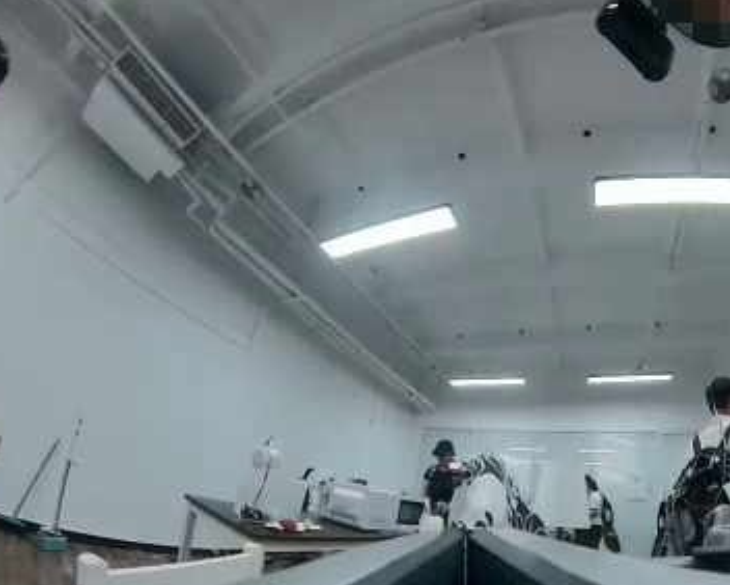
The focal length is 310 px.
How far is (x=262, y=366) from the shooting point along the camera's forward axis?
3599 millimetres

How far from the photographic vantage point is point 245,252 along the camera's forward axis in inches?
121.46

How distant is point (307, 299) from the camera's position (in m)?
3.504

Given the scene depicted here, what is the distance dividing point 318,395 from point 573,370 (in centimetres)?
440.0

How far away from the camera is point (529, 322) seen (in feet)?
14.034

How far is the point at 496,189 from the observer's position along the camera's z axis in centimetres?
283.2

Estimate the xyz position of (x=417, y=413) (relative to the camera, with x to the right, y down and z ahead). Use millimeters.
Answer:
(1012, 2475, 6054)

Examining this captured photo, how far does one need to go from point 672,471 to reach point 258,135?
6.810 meters

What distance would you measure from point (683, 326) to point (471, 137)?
13.548ft

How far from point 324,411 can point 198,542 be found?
220.9cm

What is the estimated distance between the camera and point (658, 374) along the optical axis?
9.264 feet

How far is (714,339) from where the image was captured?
9.160 ft

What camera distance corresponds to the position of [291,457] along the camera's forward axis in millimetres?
3573

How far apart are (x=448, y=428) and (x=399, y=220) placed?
4464 mm

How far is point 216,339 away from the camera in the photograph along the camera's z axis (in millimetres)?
3241

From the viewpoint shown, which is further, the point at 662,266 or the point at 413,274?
the point at 413,274

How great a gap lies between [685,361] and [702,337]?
2.752 ft

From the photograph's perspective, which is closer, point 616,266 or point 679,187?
point 679,187

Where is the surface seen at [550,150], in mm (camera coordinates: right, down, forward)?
(1448, -1292, 2331)

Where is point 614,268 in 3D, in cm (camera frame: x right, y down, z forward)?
(283.6, -45.0, 295.6)

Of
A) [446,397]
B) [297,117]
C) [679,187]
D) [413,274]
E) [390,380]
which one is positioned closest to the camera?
[679,187]

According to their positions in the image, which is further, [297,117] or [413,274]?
[413,274]

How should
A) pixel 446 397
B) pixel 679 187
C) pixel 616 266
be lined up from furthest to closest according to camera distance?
pixel 446 397 → pixel 616 266 → pixel 679 187
